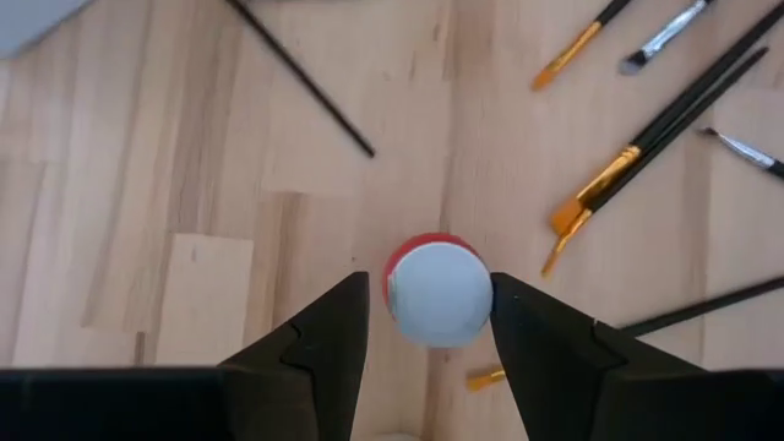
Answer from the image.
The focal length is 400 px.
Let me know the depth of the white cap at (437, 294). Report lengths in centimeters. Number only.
10.1
